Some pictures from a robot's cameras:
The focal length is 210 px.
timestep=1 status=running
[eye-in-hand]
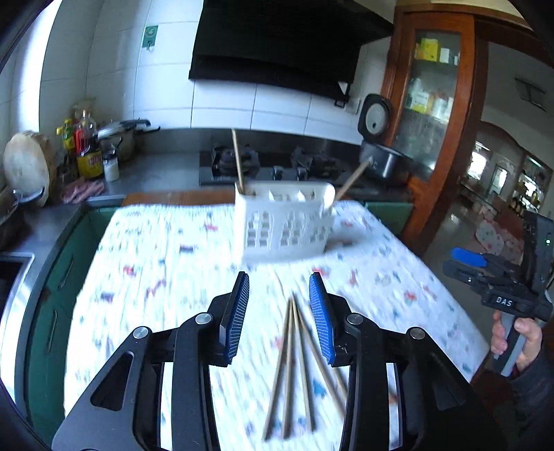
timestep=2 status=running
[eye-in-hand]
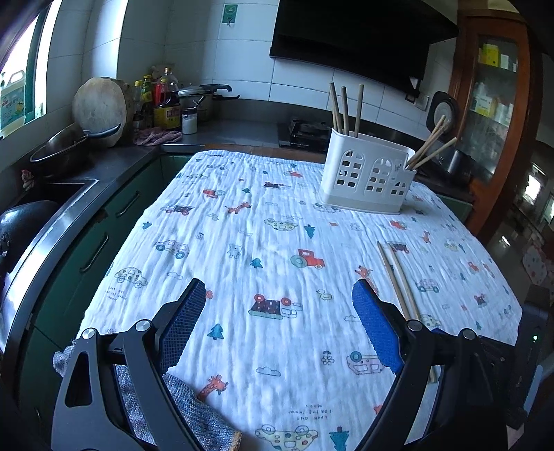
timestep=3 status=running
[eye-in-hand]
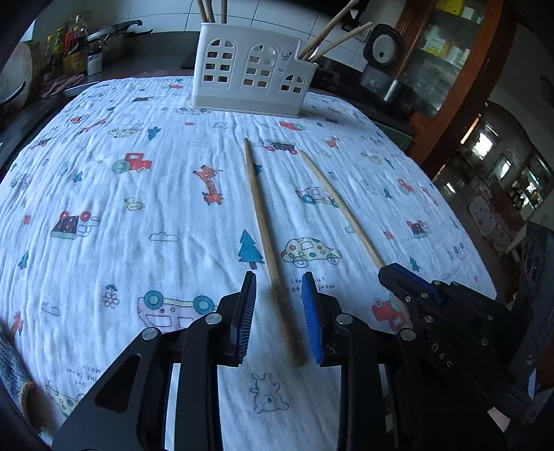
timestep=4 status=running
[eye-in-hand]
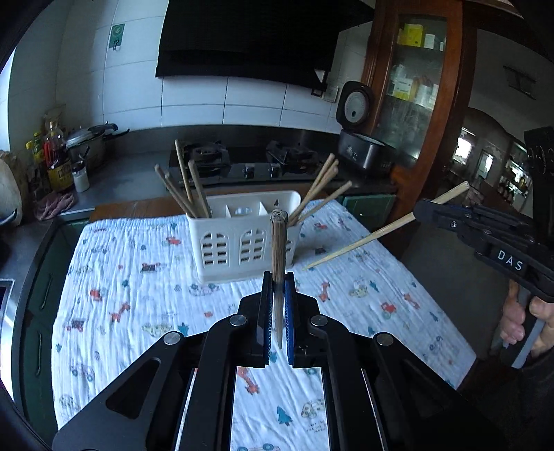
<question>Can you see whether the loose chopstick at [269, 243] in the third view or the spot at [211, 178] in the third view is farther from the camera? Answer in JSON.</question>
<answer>{"result": "spot at [211, 178] in the third view"}</answer>
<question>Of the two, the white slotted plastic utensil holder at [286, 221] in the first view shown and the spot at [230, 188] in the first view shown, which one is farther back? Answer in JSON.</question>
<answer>{"result": "spot at [230, 188] in the first view shown"}</answer>
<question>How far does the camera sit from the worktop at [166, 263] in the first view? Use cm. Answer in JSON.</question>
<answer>{"result_cm": 36.3}</answer>
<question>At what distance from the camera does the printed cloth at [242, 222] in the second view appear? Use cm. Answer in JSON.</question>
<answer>{"result_cm": 33.1}</answer>
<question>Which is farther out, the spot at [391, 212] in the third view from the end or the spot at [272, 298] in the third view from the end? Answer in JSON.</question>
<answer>{"result": "spot at [391, 212] in the third view from the end"}</answer>
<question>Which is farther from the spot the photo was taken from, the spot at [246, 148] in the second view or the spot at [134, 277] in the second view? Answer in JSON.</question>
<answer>{"result": "spot at [246, 148] in the second view"}</answer>
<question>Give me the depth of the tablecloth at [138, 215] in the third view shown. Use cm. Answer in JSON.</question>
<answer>{"result_cm": 14.2}</answer>
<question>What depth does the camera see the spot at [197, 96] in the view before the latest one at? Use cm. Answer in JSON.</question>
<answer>{"result_cm": 26.9}</answer>
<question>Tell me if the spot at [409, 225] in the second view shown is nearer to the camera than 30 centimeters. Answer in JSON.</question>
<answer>{"result": false}</answer>
